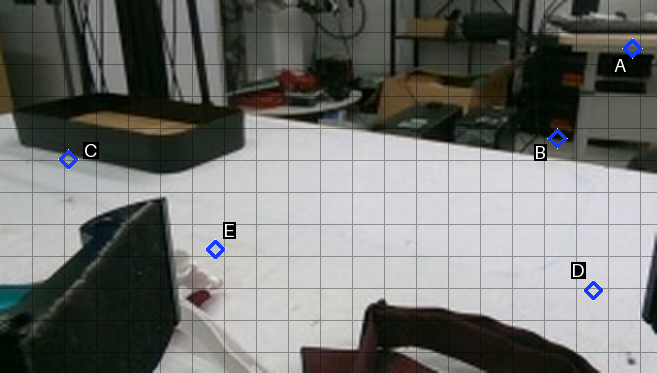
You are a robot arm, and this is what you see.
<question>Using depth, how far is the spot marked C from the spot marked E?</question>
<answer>Approx. 22.9 centimetres.</answer>
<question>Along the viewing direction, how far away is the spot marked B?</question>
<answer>Approx. 278.9 centimetres.</answer>
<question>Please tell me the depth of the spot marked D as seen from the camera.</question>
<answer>Approx. 24.9 centimetres.</answer>
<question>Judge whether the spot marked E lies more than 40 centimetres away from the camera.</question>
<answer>No.</answer>
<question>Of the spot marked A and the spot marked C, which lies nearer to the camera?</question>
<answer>The spot marked C.</answer>
